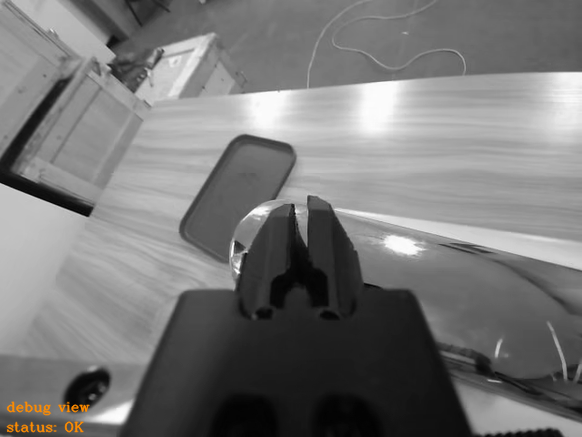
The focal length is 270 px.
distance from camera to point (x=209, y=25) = 2.6m.
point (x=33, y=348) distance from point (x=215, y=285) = 0.5m.
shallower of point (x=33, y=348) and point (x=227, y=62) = Point (x=33, y=348).
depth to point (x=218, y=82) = 1.2m.
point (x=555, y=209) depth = 0.3m.
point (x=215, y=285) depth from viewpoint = 0.4m.
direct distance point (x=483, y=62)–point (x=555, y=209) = 1.3m.
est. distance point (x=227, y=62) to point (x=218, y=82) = 0.1m.
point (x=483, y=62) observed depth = 1.2m.
